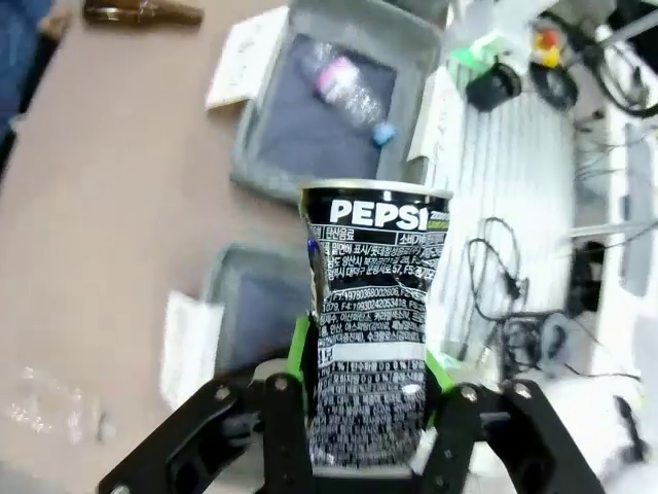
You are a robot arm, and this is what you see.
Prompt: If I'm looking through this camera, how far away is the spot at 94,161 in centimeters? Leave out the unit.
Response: 36

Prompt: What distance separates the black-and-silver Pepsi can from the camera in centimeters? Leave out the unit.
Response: 11

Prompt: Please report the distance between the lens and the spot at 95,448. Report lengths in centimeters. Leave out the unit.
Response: 34

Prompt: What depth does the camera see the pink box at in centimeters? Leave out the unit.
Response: Not in this picture

